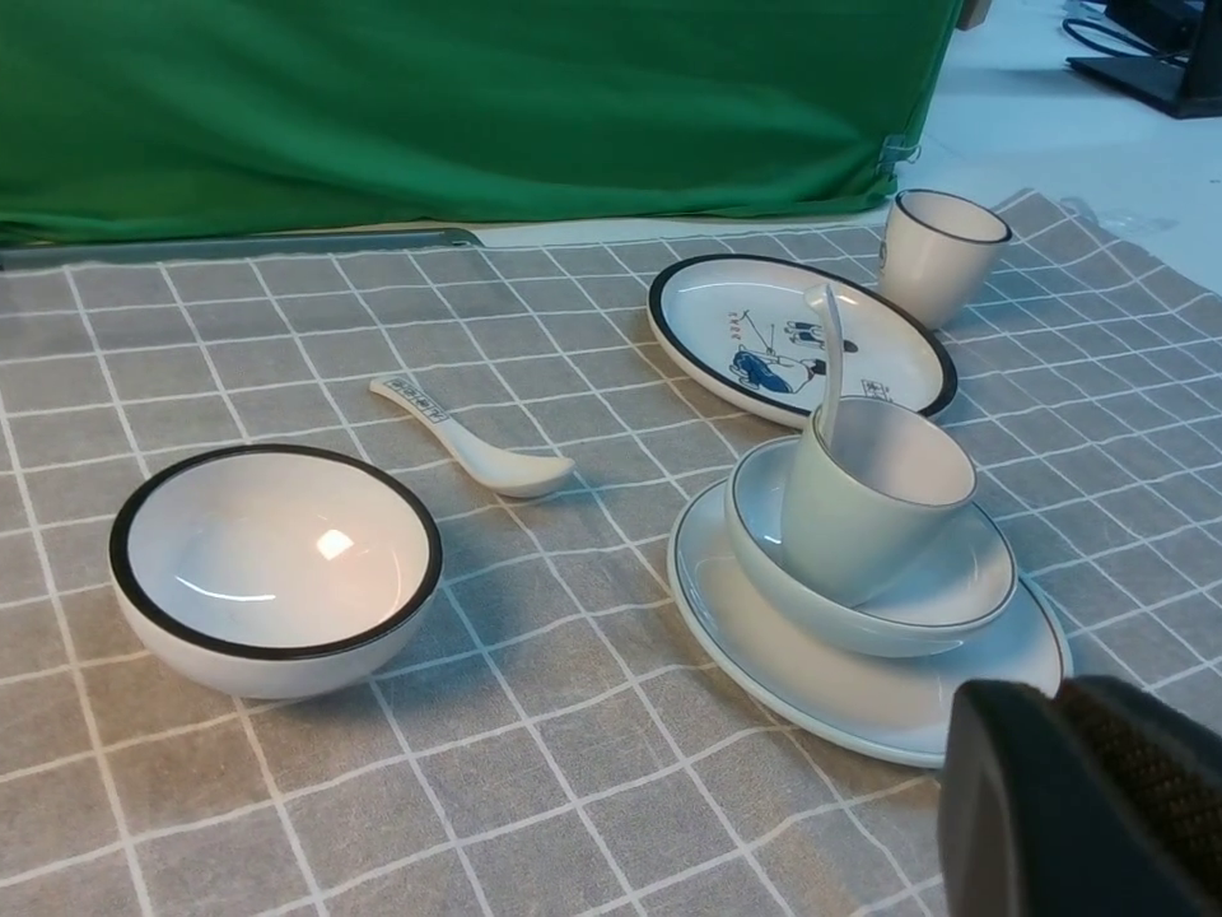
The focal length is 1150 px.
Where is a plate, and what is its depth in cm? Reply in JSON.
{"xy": [736, 322], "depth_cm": 72.1}
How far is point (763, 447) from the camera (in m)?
0.53
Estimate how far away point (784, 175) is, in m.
0.86
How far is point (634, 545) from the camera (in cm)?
53.5
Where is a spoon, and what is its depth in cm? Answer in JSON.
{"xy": [521, 475], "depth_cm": 53.2}
